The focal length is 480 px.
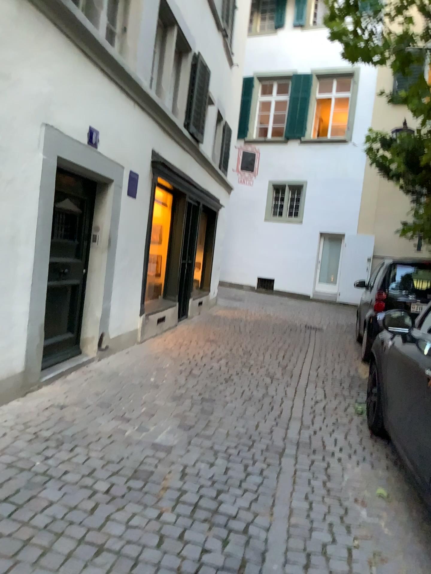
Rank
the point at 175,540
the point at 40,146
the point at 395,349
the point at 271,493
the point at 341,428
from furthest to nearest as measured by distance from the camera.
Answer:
1. the point at 341,428
2. the point at 40,146
3. the point at 395,349
4. the point at 271,493
5. the point at 175,540

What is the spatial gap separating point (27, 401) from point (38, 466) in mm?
1069

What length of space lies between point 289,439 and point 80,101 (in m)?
3.23

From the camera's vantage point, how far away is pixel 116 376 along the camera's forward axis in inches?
178

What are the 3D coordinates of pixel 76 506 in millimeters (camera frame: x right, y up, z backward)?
(-659, -1078, -2275)

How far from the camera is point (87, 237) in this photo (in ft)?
15.7

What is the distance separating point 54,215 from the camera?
13.7 ft

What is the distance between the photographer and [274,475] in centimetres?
290

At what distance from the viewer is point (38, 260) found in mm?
3559

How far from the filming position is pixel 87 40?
159 inches

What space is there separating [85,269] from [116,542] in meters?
3.20

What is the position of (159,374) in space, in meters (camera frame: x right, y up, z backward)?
(-0.55, -0.94, -4.79)

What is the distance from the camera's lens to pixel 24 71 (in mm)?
3201

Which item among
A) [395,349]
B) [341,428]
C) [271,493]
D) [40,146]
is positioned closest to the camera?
[271,493]

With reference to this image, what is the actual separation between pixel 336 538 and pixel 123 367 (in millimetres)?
2997

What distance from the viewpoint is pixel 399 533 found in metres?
2.37

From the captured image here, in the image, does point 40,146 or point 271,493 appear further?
point 40,146

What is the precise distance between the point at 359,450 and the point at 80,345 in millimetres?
2941

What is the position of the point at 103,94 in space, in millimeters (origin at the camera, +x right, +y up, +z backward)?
(-1044, 1751, -4477)

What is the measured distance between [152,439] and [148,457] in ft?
0.91

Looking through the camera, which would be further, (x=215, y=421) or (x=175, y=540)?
(x=215, y=421)

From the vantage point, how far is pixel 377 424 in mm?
3295

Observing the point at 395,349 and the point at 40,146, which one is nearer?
the point at 395,349
